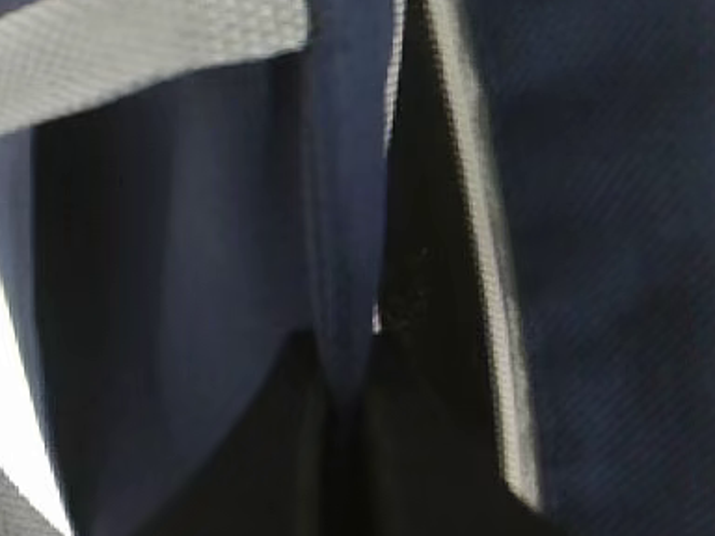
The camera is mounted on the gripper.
camera range to point (51, 535): 13.3 centimetres
depth reading for point (99, 53): 10.1 centimetres
deeper object, point (378, 445) vs point (229, 183): point (229, 183)
measured depth of point (174, 19): 9.5 centimetres
3D distance between point (6, 361) and point (155, 41): 23.7 centimetres
point (6, 361) or point (155, 41) in front: point (155, 41)
